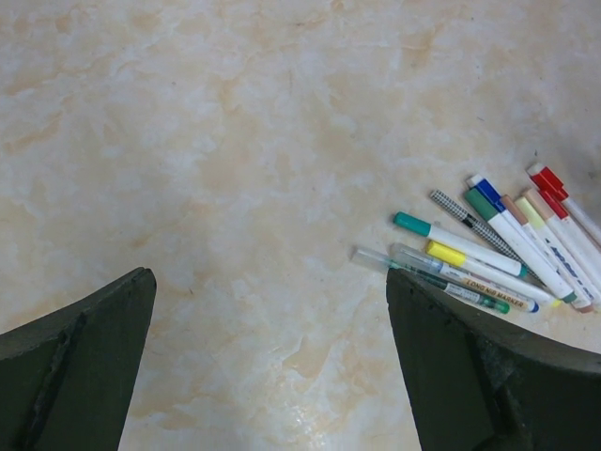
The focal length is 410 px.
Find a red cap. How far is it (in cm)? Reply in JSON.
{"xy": [547, 196], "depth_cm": 36.8}
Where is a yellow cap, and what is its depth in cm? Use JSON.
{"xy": [437, 249], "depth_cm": 34.8}
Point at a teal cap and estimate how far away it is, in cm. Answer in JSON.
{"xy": [404, 220], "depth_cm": 34.9}
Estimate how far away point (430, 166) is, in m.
0.374
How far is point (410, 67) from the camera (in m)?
0.394
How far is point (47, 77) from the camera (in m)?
0.362
